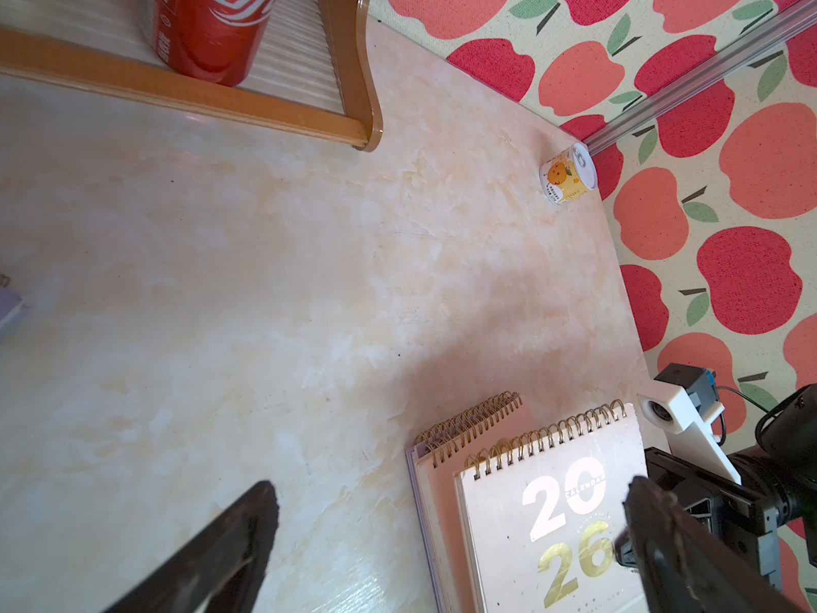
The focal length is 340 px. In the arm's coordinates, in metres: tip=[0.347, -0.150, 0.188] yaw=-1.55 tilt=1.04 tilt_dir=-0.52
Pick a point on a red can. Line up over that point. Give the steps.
Red can: pixel (201, 34)
Where the gripper would land: (266, 465)
Offset right in the picture ≈ -0.089 m
Offset up in the picture ≈ 0.226 m
Picture right, in the arm's axes = (cos(yaw), sin(yaw)) = (cos(-1.55), sin(-1.55)) = (0.021, -1.000)
Picture up, in the arm's axes = (-sin(yaw), cos(yaw)) = (1.000, 0.021)
Move = offset right * picture right + offset up * picture up = -0.089 * (0.021, -1.000) + 0.226 * (1.000, 0.021) = (0.224, 0.094) m
Goal = tip + move = (0.347, -0.150) + (0.224, 0.094) = (0.571, -0.056) m
Distance to move = sqrt(0.224^2 + 0.094^2) = 0.243 m
Lined up already (within 0.02 m)? 0.243 >= 0.02, so no
